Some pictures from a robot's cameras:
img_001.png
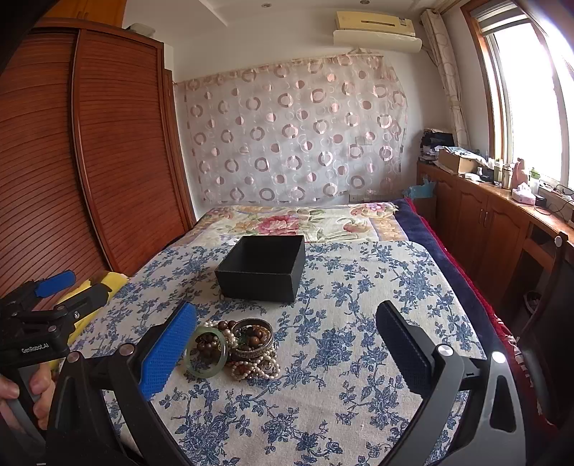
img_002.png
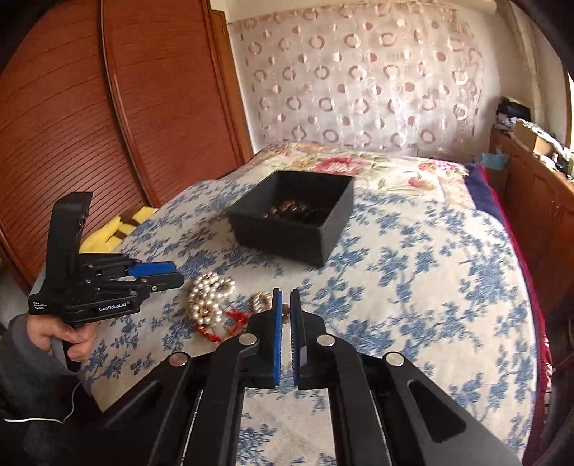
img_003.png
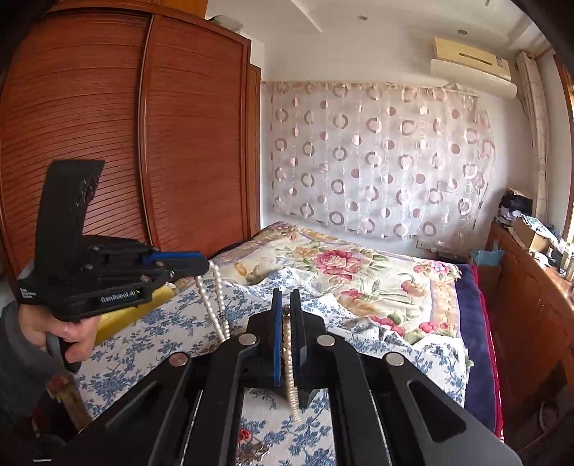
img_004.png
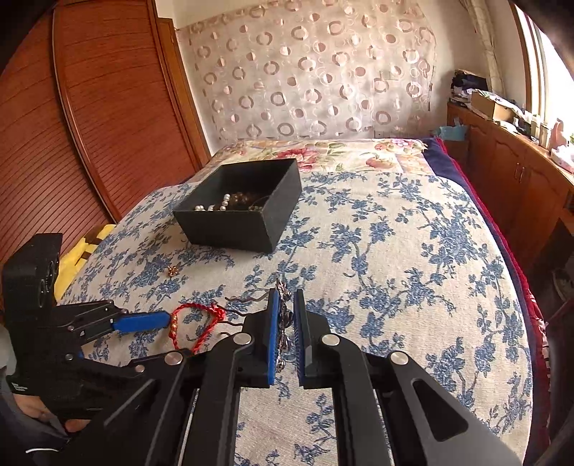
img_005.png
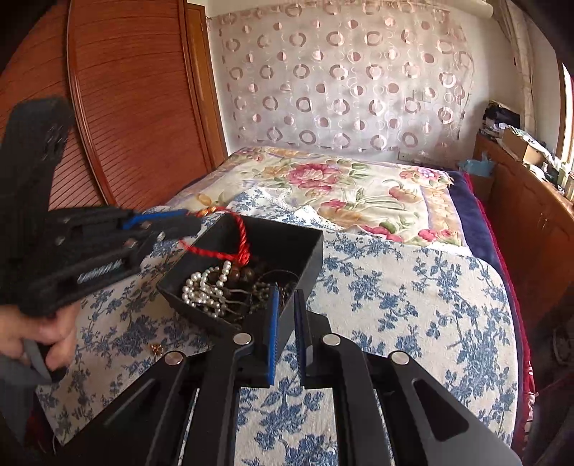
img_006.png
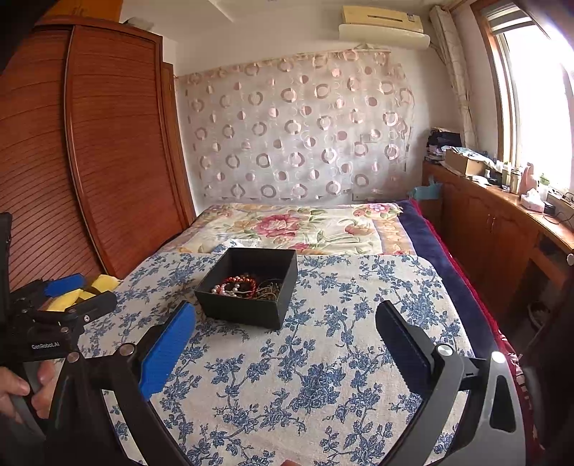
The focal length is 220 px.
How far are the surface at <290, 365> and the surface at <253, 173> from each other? Just about 2.1 metres.
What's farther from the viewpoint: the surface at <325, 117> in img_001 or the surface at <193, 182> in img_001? The more distant is the surface at <193, 182> in img_001.
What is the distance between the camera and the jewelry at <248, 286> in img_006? It's roughly 0.3 metres from the lens.
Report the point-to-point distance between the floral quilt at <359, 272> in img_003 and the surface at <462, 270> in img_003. It's about 0.7 metres.
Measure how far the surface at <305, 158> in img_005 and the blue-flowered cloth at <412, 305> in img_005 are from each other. Approximately 1.2 metres.
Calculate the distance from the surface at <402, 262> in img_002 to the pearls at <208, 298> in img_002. approx 0.2 metres
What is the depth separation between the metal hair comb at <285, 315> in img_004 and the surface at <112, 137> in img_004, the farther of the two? Approximately 0.6 metres.
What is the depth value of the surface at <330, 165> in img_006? Looks like 2.0 metres.
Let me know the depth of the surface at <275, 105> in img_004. Roughly 1.8 metres from the viewpoint.
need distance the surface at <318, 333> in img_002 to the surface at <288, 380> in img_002 I get 0.1 metres.
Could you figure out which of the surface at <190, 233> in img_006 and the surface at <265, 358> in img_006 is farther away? The surface at <190, 233> in img_006 is the more distant one.
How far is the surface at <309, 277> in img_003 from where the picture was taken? Roughly 1.1 metres.
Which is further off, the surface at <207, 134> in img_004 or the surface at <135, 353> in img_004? The surface at <207, 134> in img_004, it's more distant.
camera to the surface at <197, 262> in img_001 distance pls Depth: 0.5 metres.
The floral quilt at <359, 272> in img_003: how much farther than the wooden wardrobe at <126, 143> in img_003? About 0.5 metres.
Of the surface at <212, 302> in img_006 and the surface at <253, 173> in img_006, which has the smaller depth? The surface at <212, 302> in img_006.
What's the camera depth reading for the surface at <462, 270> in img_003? It's 1.1 metres away.
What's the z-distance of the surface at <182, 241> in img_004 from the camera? 0.3 metres.
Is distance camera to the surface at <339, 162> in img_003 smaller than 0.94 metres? No.
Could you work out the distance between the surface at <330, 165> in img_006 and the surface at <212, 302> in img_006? It's about 2.0 metres.
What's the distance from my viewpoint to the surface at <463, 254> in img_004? Close to 0.2 metres.
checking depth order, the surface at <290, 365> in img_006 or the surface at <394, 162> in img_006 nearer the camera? It looks like the surface at <290, 365> in img_006 is nearer.
